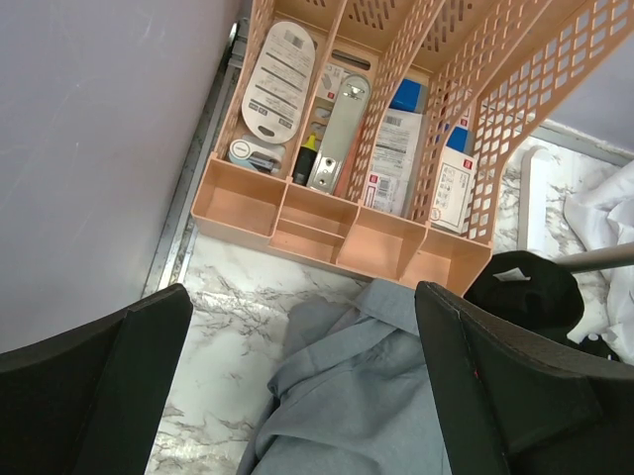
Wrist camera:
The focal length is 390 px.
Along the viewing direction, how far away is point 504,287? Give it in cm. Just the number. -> 45.7
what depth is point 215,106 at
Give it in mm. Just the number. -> 483
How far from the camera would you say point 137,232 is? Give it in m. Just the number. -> 0.329
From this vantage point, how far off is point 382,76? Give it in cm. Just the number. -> 50.1
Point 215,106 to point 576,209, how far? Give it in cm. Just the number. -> 52.8
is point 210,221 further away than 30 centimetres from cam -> yes
